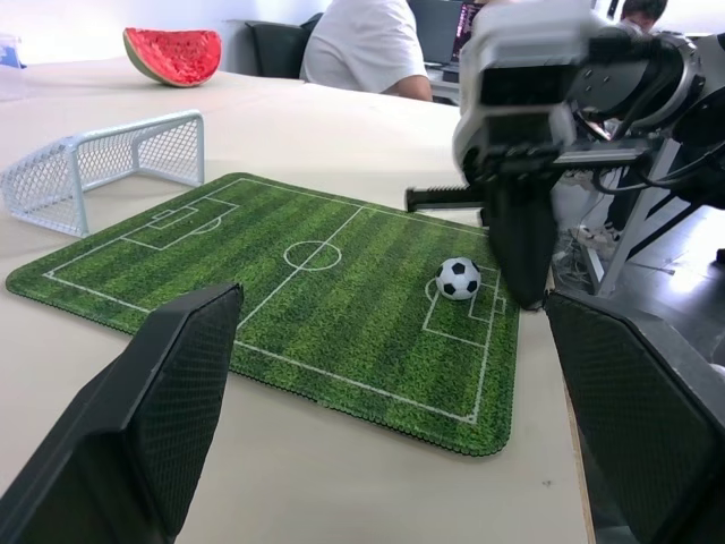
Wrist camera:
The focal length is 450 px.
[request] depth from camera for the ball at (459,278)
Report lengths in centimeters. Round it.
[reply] About 24 cm
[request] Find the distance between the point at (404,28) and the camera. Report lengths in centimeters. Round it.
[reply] About 100 cm
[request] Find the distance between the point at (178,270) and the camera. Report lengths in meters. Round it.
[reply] About 0.24 m
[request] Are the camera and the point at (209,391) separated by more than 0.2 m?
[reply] Nope
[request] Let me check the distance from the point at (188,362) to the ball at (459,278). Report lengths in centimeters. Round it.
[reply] About 18 cm
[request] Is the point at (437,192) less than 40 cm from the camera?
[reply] Yep
